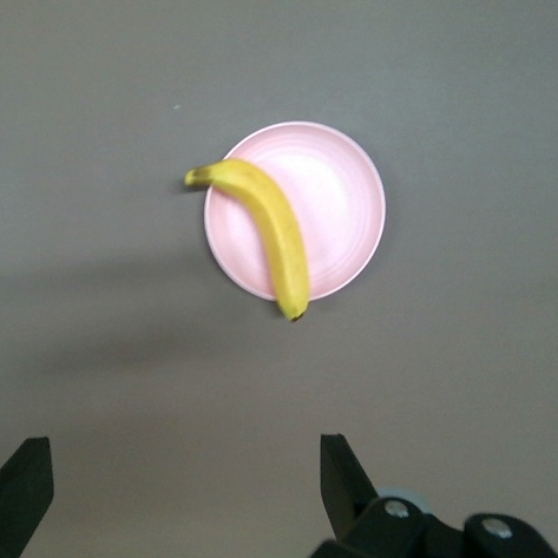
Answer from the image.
**Question:** Horizontal alignment with the banana at (x=270, y=232) requires moving which way, left or right? Use a full sentence.
**Answer:** The banana at (x=270, y=232) is positioned to the gripper's right.

**Question:** How far ahead, along the approach direction, is the banana at (x=270, y=232) from the gripper fingers? Use a full sentence.
**Answer:** Moving straight along its axis, the tool tip reaches the level of the banana at (x=270, y=232) after 34 cm.

**Question:** Along the gripper frame's vertical axis, how far is the banana at (x=270, y=232) from where the gripper points? Use a full sentence.
**Answer:** On the wrist cam picture, the banana at (x=270, y=232) is away from where the fingers aim, vertically, by 7 cm up.

